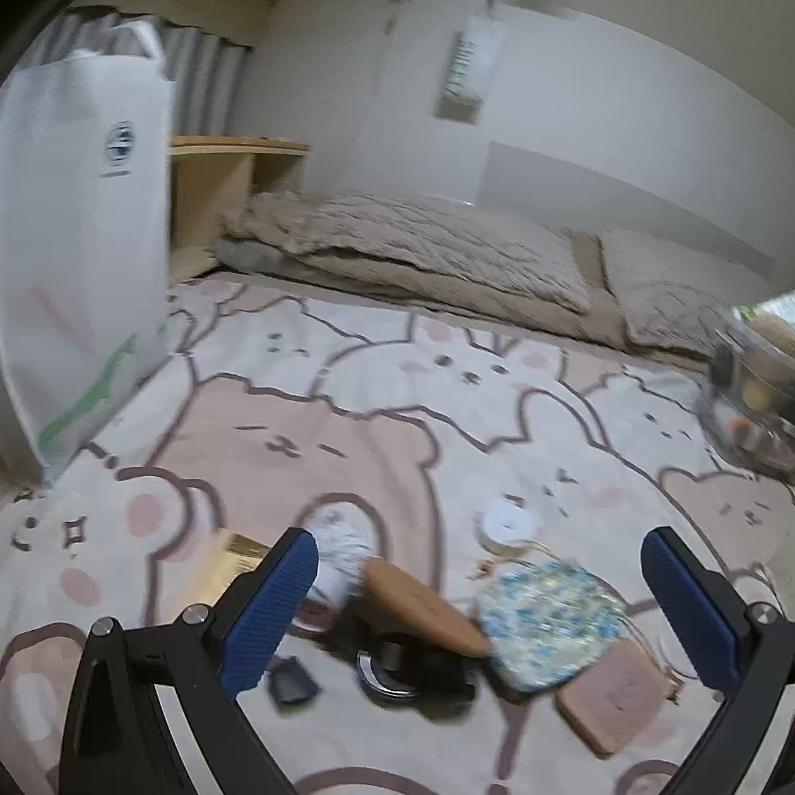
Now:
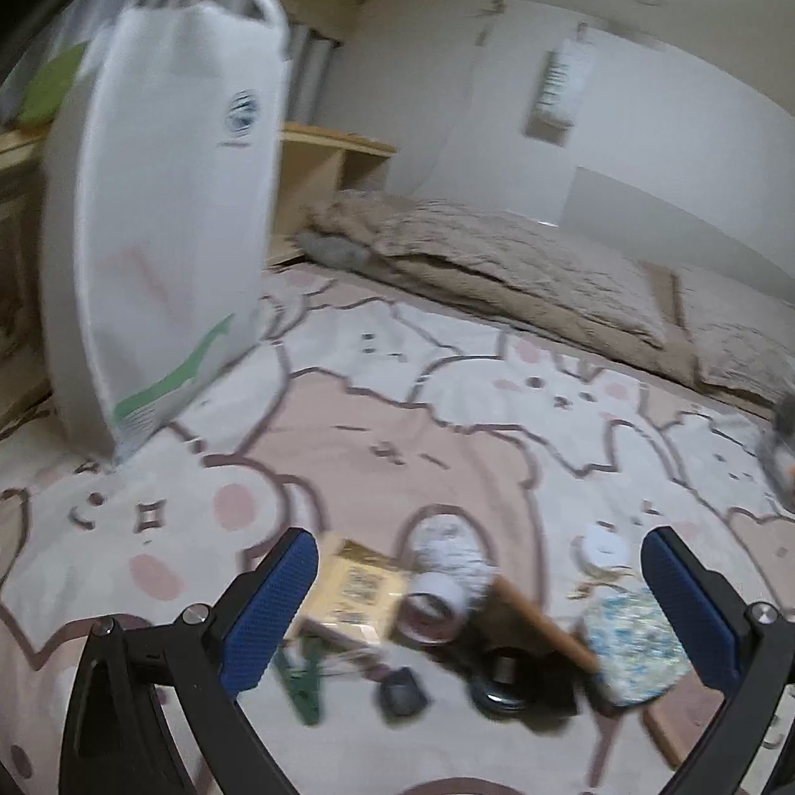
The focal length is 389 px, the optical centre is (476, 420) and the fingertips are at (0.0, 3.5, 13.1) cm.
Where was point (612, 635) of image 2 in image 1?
[512, 615]
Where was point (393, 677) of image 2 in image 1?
[282, 666]
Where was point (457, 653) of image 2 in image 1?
[342, 641]
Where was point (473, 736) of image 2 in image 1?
[366, 725]
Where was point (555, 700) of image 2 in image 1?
[447, 686]
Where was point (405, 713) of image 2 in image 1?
[295, 702]
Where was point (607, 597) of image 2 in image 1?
[507, 575]
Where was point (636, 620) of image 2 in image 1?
[540, 597]
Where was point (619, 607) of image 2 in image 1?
[521, 584]
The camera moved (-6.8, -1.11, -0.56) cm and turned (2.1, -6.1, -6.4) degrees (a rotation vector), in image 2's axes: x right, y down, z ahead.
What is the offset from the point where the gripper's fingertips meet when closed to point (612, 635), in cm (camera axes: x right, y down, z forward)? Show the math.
Match in image 1: (512, 615)
Lens distortion: too large to triangulate
Depth by eye ≈ 25.1 cm
Right of the camera ≈ 10.4 cm
Down from the camera ≈ 16.4 cm
From the fingertips = (right, down, depth) − fingertips = (10.4, 16.4, 25.1) − (0.0, 3.5, 13.1) = (10.4, 12.9, 12.0) cm
Between the fingers? no
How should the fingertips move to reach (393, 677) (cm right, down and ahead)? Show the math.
Match in image 1: (282, 666)
Lens distortion: too large to triangulate
Depth by eye ≈ 19.3 cm
Right of the camera ≈ -5.0 cm
Down from the camera ≈ 15.5 cm
From the fingertips = (right, down, depth) − fingertips = (-5.0, 15.5, 19.3) − (0.0, 3.5, 13.1) = (-5.0, 12.0, 6.2) cm
Between the fingers? no
